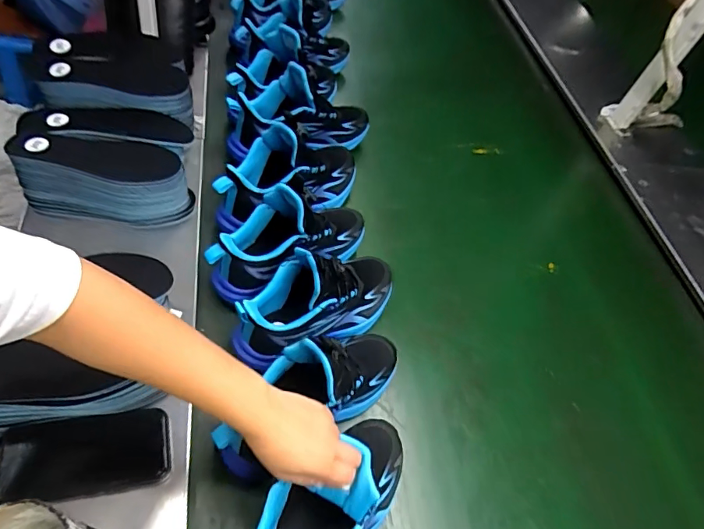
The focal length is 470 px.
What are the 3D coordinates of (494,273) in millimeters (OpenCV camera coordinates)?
(216, 18, 760)

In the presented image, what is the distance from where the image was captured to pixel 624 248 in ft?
2.839

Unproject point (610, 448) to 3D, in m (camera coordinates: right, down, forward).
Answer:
(0.323, 0.235, 0.616)

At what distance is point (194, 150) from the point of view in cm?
78.1

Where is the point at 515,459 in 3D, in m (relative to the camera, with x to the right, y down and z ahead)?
(0.197, 0.240, 0.584)

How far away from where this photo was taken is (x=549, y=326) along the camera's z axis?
0.718 metres

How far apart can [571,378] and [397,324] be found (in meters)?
0.248

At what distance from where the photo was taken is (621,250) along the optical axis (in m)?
0.859

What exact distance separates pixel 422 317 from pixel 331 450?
32.0 centimetres

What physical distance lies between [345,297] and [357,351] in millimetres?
66

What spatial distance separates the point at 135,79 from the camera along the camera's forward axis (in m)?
0.683

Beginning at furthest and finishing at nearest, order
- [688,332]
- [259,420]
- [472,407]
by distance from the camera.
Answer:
[688,332]
[472,407]
[259,420]

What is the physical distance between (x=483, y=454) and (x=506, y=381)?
0.107 m

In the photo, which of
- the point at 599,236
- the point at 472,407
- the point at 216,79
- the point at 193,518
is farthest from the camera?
the point at 216,79

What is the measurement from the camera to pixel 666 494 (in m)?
0.592

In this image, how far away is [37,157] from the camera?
563mm

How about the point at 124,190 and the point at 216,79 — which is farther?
the point at 216,79

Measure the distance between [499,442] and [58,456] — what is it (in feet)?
1.647

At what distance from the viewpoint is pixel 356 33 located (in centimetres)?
116.8

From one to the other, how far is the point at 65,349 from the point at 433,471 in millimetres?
421

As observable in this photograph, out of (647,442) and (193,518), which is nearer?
(193,518)

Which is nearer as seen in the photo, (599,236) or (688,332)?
(688,332)

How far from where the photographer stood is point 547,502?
1.840ft
